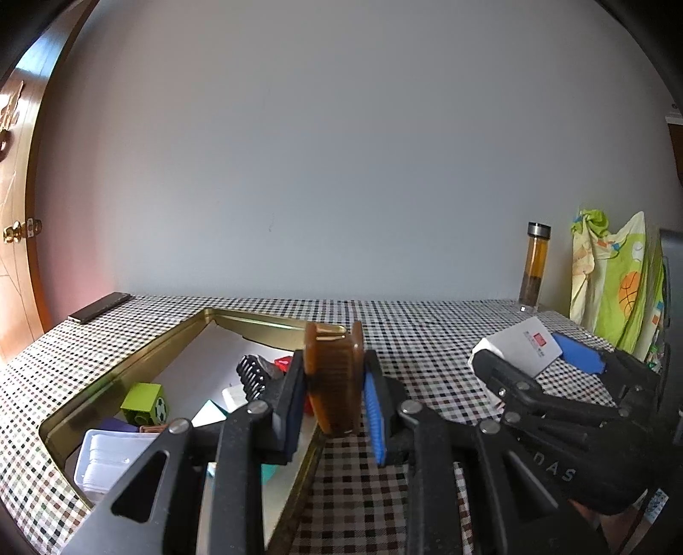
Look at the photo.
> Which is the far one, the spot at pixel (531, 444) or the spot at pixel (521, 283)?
The spot at pixel (521, 283).
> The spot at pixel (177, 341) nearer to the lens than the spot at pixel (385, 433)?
No.
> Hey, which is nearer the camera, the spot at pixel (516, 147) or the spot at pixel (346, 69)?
The spot at pixel (346, 69).
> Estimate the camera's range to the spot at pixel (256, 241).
~50 cm.
